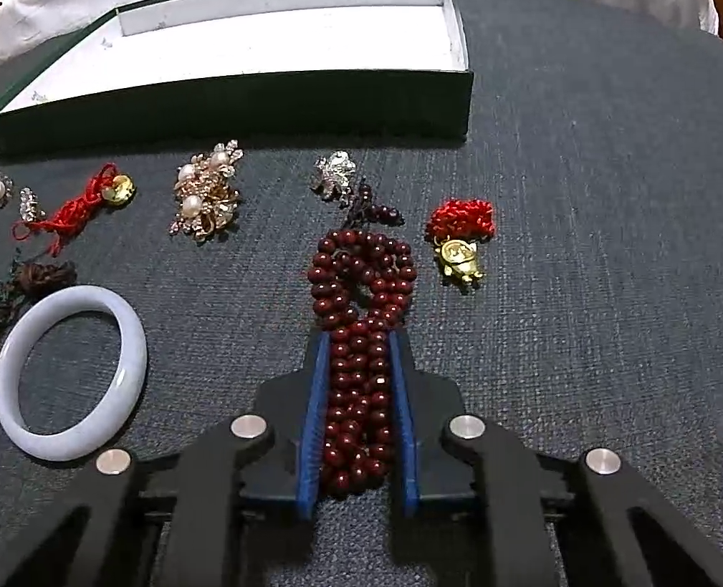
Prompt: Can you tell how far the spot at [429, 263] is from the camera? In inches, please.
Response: 6.1 in or so.

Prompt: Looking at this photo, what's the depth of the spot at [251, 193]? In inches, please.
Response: About 7.2 in.

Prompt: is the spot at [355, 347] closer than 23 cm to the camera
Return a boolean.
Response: True

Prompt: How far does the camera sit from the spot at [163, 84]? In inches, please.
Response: Approximately 7.2 in.

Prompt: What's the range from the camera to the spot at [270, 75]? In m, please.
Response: Around 0.176 m.

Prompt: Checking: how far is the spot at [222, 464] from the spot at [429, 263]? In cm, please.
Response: That's roughly 10.5 cm.

